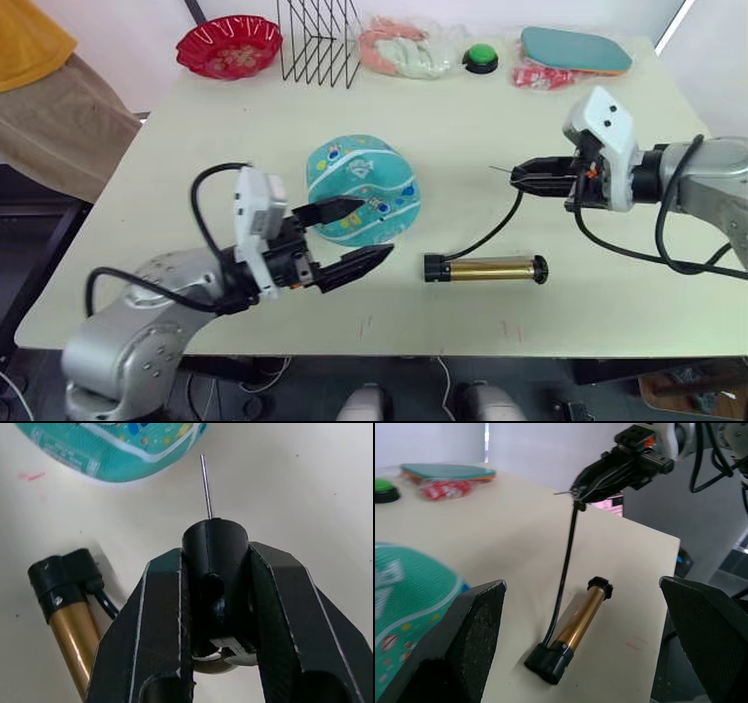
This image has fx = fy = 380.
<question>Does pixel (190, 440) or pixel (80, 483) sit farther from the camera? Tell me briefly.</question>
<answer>Comparing pixel (80, 483) and pixel (190, 440), the more distant object is pixel (80, 483).</answer>
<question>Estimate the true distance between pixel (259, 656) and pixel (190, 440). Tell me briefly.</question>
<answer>Taking depth into account, pixel (259, 656) and pixel (190, 440) are 19.9 cm apart.</answer>
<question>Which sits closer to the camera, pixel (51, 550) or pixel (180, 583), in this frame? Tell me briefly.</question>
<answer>Comparing pixel (51, 550) and pixel (180, 583), the smaller distance from the camera belongs to pixel (180, 583).</answer>
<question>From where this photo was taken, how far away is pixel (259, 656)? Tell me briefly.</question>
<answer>Pixel (259, 656) lies at roughly 8.5 cm from the camera.</answer>
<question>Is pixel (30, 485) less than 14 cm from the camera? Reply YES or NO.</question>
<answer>NO</answer>
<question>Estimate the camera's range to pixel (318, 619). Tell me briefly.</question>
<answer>Measured from the camera, pixel (318, 619) is 6.8 cm away.</answer>
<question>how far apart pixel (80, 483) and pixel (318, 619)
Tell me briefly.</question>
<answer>The real-world distance between pixel (80, 483) and pixel (318, 619) is approximately 27.9 cm.</answer>
